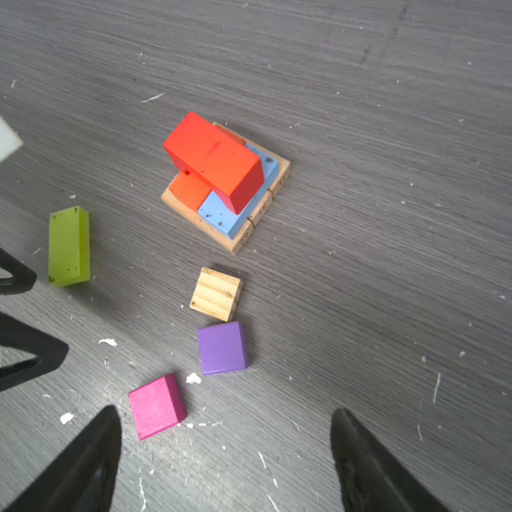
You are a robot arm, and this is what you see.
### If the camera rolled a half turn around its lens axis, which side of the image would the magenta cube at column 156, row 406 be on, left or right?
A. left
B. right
B

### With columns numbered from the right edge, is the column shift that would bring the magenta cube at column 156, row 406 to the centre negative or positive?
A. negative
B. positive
A

